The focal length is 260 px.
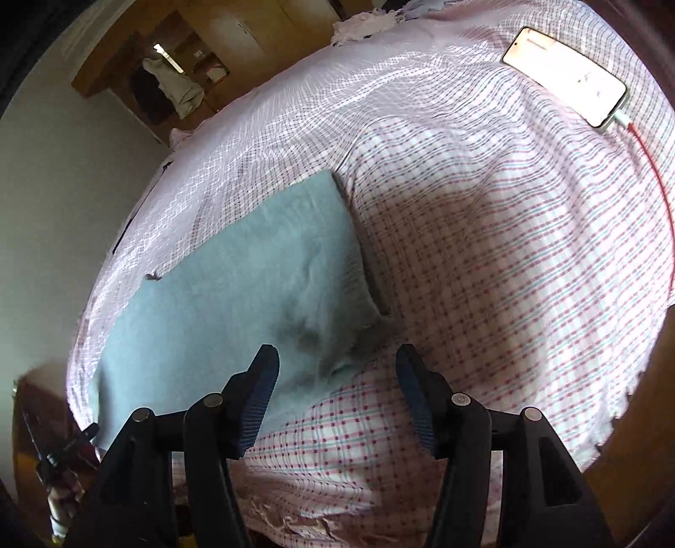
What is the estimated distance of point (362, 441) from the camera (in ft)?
0.327

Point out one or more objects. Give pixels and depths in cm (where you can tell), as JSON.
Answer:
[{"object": "pants", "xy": [236, 287], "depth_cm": 18.1}, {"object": "red cable", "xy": [662, 189]}, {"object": "lit phone", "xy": [565, 76]}]

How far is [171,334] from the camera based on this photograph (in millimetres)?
200

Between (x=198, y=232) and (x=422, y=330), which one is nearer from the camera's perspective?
(x=422, y=330)

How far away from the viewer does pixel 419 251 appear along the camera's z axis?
0.132 metres

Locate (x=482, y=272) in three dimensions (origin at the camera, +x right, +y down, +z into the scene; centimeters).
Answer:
(7.0, -0.3, 11.1)

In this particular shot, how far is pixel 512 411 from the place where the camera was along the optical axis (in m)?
0.080

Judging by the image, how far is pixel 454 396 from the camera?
72 millimetres

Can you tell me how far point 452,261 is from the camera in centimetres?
12.1

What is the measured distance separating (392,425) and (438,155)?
160mm

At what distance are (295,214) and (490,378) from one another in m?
0.161

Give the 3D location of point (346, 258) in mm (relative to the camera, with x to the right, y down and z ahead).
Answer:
(5, -12, 146)

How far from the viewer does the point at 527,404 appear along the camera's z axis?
78 millimetres

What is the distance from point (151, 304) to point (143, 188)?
2.934 m

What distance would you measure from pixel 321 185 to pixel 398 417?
0.159m

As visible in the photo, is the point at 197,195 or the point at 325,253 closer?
the point at 325,253

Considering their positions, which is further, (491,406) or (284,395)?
(284,395)

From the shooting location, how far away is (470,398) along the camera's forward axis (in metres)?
0.070
